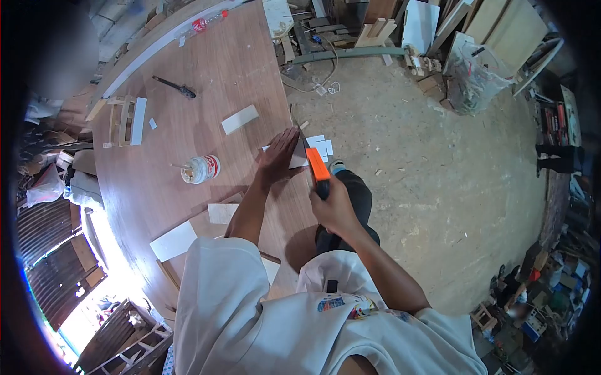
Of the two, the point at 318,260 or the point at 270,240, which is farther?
the point at 270,240

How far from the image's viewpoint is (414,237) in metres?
1.466

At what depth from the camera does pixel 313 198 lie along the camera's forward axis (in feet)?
1.127

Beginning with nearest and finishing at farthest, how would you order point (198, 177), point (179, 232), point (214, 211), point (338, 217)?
point (338, 217) → point (198, 177) → point (214, 211) → point (179, 232)

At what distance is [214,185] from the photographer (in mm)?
598

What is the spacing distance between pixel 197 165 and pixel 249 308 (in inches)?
16.76

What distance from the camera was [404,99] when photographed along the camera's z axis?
47.21 inches

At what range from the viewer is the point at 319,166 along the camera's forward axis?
33.8 cm

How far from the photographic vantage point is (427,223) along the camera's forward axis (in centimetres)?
145.2

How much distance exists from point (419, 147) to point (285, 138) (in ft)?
3.928

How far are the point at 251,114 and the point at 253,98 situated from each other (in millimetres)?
56

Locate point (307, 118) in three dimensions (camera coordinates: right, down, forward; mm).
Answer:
(-27, -522, 1253)

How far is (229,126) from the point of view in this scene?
1.753 ft

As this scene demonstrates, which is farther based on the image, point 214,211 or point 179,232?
point 179,232

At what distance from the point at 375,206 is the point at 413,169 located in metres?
0.420

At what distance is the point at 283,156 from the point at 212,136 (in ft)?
0.869

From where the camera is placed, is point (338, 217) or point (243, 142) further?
point (243, 142)

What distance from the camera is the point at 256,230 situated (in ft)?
1.170

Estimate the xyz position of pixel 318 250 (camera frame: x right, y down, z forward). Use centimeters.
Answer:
(2.2, 15.7, 51.9)

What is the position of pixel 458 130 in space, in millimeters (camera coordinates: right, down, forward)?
(1286, -554, 1243)

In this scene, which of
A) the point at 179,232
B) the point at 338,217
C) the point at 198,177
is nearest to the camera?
the point at 338,217

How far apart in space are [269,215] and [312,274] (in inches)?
9.76

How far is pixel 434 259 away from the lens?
156.4 centimetres
